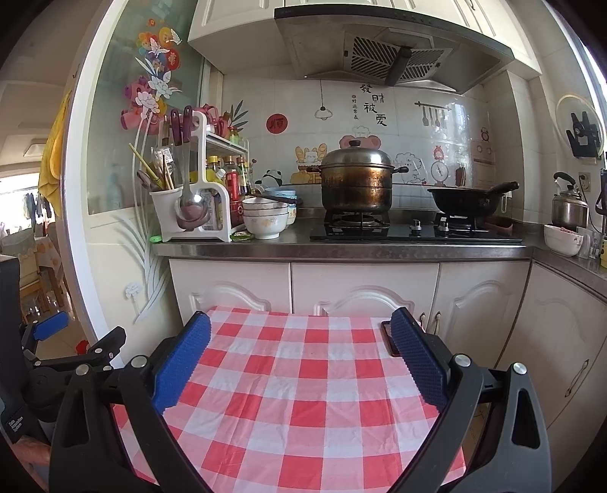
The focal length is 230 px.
Estimate the true distance between the spot at pixel (257, 181) and the spot at pixel (202, 431). Use mm. Just the number.
1044

Between the spot at pixel (201, 141) and the spot at pixel (355, 174), what's the distance in mm? Just the number.
470

what is distance of the spot at pixel (365, 273) to the camera
Use mm. Just the number.
592

distance from camera to the spot at pixel (257, 181) in mm? Just the number.
1097

Determine whether the spot at pixel (201, 141) or the spot at pixel (355, 174) is closer to the camera.
spot at pixel (201, 141)

Which has the larger distance to the camera, the spot at pixel (202, 431) or the spot at pixel (240, 248)?
spot at pixel (240, 248)

Depth of the spot at pixel (331, 431) from the viewer in mm? Just the number.
271

